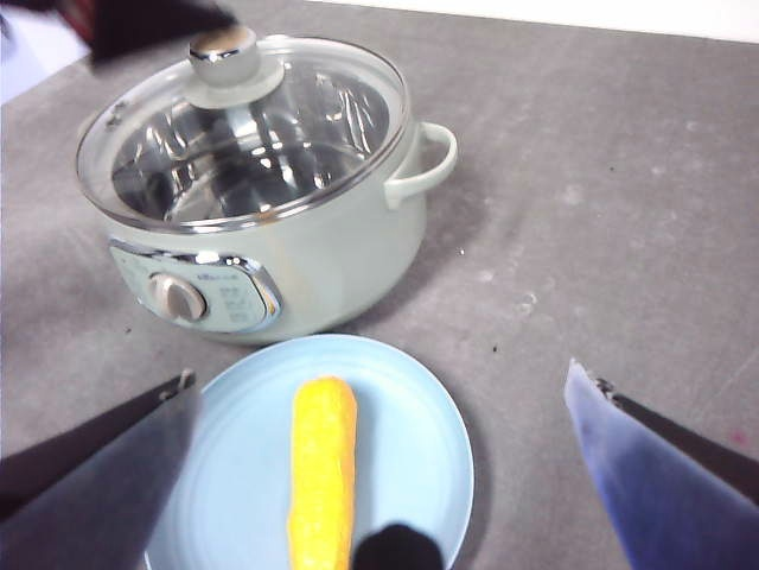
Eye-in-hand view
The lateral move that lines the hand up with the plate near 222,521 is 0.102 meters to the left.
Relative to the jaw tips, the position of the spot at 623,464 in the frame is lower.
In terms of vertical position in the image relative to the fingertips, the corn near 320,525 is further down.
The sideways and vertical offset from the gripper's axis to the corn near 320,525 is 0.037 meters to the left and 0.158 meters down.
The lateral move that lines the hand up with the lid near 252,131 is 0.124 meters to the left.
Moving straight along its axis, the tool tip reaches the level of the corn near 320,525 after 0.111 meters.
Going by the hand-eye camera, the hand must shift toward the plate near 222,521 down.
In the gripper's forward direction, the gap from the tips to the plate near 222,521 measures 0.139 meters.
